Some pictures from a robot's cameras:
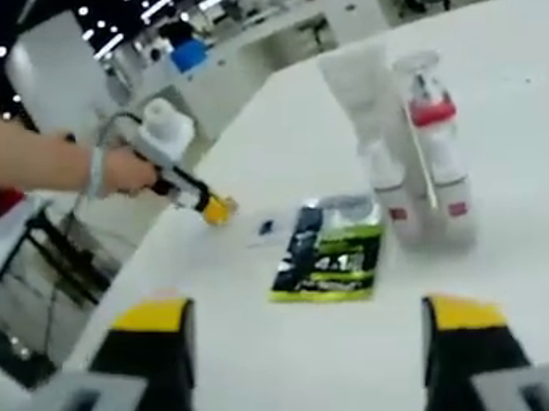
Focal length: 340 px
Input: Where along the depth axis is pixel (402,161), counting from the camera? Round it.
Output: 10 inches
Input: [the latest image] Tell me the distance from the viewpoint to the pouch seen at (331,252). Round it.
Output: 14 inches
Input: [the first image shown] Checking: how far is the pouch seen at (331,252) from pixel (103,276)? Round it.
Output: 29 inches
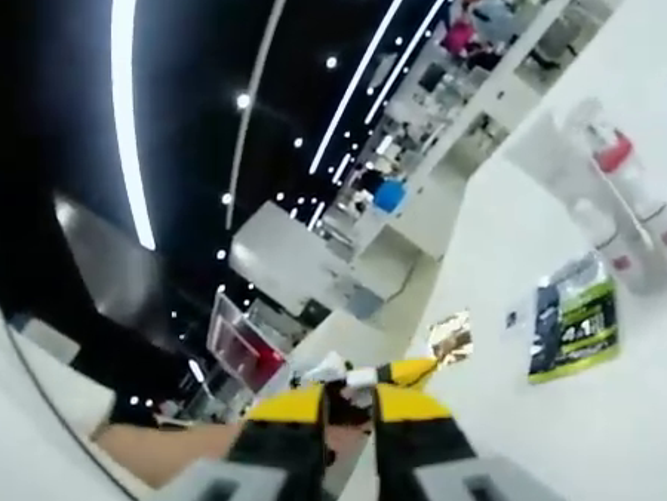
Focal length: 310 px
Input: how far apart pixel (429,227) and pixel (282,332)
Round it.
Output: 138 inches
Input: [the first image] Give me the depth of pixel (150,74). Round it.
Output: 128 inches
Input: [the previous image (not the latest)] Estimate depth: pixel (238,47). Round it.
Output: 100 inches
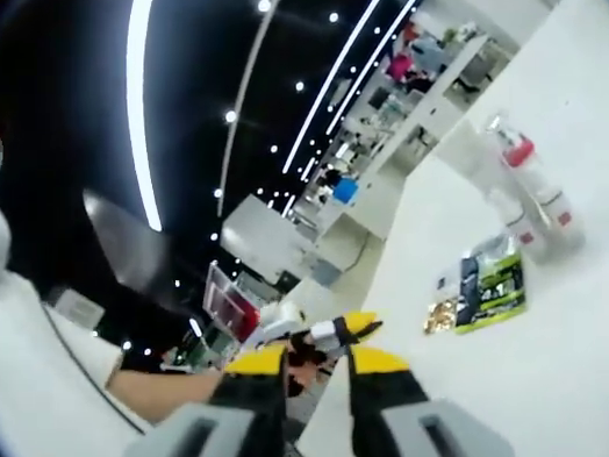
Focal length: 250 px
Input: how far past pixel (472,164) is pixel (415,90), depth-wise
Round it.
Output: 124 inches
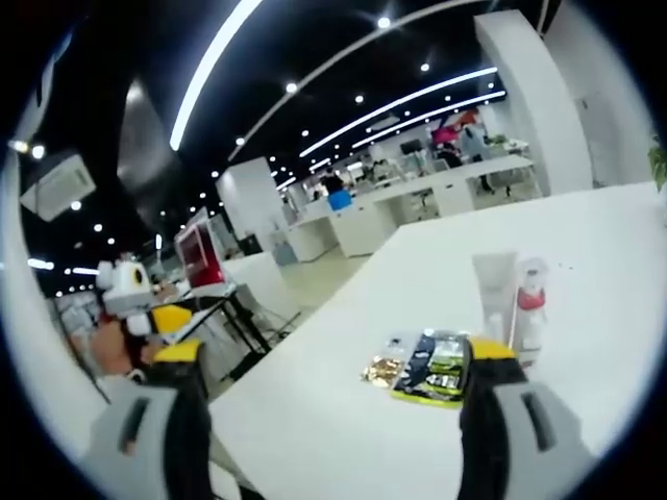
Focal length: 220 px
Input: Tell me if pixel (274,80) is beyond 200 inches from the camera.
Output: no
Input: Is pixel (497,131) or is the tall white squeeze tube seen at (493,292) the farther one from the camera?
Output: pixel (497,131)
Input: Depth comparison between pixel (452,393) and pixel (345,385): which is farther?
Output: pixel (345,385)
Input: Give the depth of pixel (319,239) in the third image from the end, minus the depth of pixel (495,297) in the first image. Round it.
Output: 189 inches
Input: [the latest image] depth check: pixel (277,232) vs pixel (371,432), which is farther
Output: pixel (277,232)
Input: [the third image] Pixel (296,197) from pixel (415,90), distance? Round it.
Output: 130 inches
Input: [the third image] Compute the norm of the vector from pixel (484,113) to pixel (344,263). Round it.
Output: 136 inches
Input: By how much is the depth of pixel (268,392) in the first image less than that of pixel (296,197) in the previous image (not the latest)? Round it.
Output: 199 inches
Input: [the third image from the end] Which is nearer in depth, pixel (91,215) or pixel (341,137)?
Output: pixel (91,215)
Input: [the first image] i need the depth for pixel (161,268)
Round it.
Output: 21 inches
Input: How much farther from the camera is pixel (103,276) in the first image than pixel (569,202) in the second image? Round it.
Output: 26 inches
